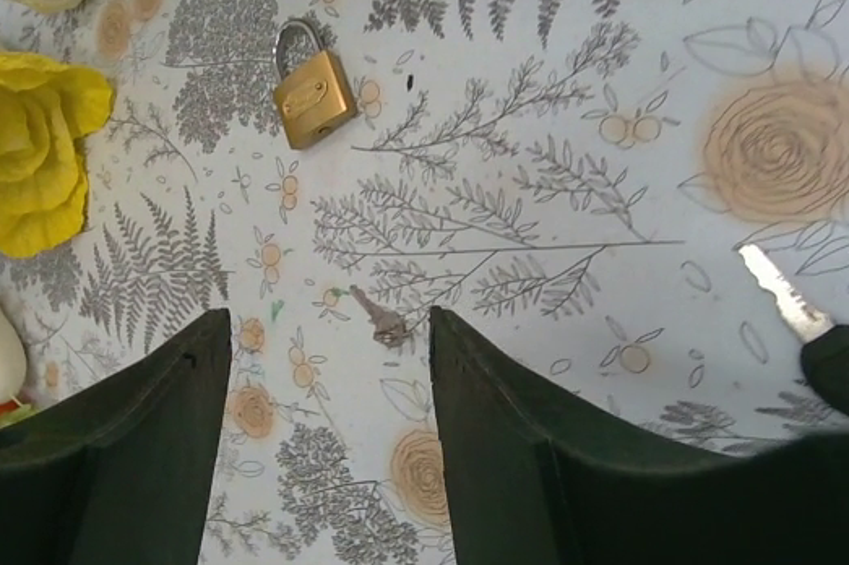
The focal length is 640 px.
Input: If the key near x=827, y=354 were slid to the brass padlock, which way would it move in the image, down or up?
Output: up
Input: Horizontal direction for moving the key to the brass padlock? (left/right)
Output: left
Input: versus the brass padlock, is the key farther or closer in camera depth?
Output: closer
